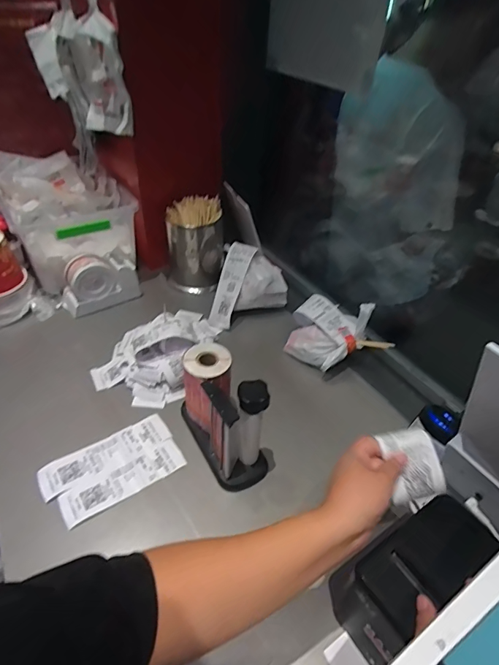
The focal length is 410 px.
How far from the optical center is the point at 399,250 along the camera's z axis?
3.615 feet

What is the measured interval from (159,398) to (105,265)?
32.3 cm

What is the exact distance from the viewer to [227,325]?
2.795 ft

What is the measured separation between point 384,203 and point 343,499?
0.939m

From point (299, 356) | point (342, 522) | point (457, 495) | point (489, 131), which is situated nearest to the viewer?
point (342, 522)

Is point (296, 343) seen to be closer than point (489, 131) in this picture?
Yes

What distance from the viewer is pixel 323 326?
75.6 centimetres

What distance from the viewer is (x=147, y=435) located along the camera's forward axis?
2.148 feet

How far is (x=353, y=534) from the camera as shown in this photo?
0.365m

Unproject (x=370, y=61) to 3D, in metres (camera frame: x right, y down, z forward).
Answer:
(0.298, -0.670, 1.000)

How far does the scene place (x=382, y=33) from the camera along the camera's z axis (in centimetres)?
96.4

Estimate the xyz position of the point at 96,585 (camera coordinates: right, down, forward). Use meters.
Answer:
(-0.113, 0.186, 0.306)

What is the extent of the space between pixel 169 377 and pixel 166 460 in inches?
5.72

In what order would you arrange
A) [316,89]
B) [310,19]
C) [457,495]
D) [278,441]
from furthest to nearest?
[316,89]
[310,19]
[278,441]
[457,495]

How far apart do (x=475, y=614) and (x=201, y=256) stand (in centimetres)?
79.1

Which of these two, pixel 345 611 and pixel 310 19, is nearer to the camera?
pixel 345 611

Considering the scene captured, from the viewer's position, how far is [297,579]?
0.352m

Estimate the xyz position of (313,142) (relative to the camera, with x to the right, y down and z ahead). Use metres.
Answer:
(0.166, -0.490, 1.047)

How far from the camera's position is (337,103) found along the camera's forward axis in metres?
1.036

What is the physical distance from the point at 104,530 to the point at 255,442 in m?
0.229

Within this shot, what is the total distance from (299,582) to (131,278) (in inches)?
28.16

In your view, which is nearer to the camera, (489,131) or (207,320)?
(207,320)

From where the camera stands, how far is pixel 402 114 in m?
0.895
